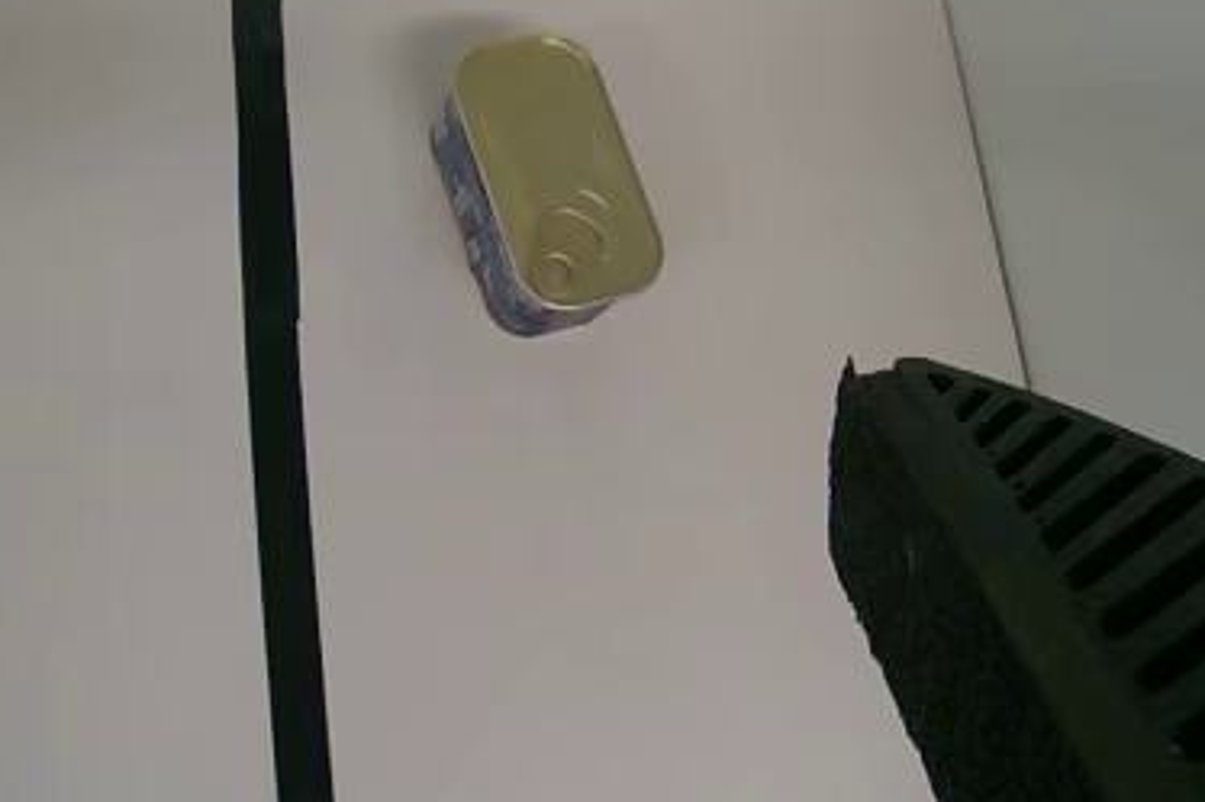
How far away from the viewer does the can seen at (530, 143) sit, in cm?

44.1

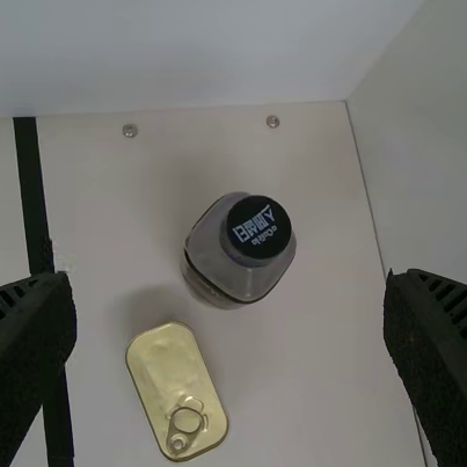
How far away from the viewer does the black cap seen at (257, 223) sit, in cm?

25.8

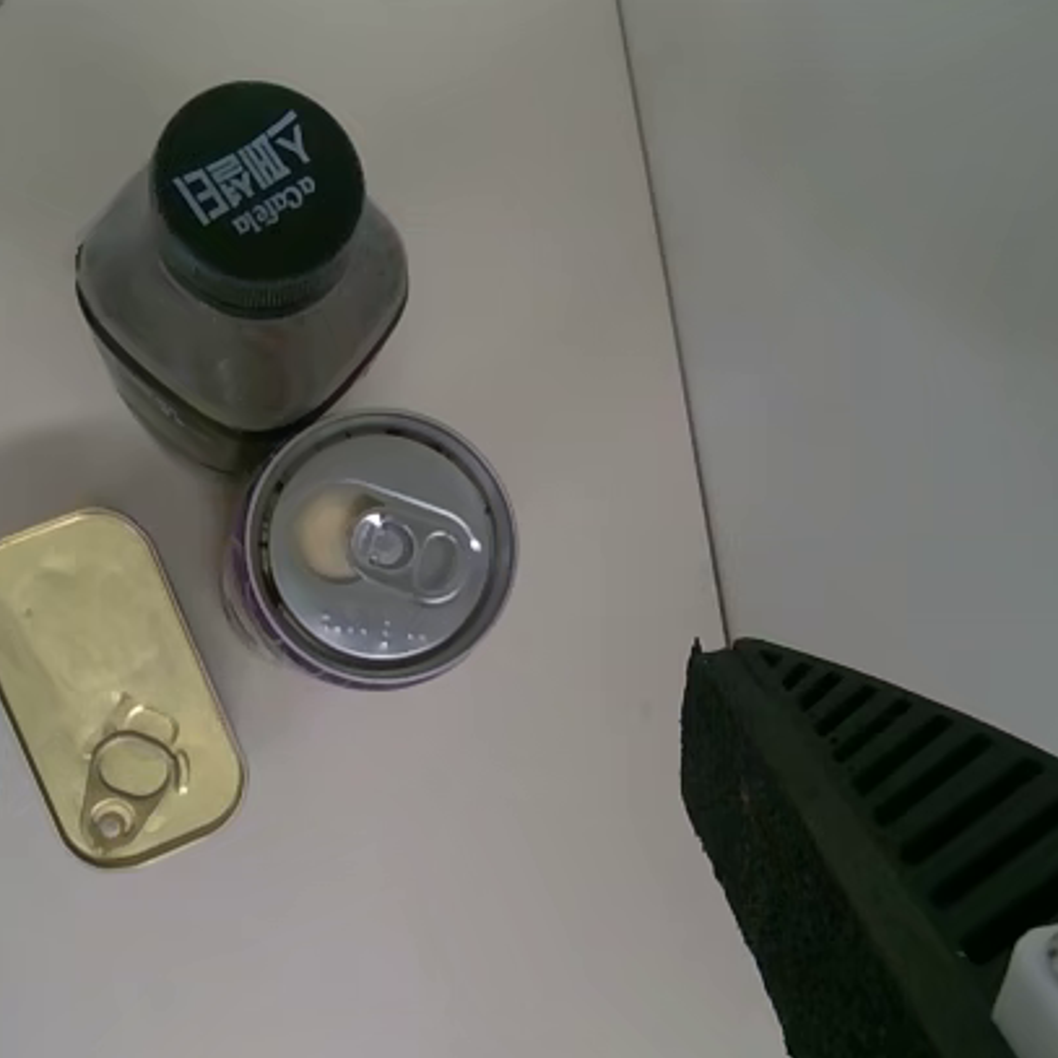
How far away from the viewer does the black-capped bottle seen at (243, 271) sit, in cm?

18.5

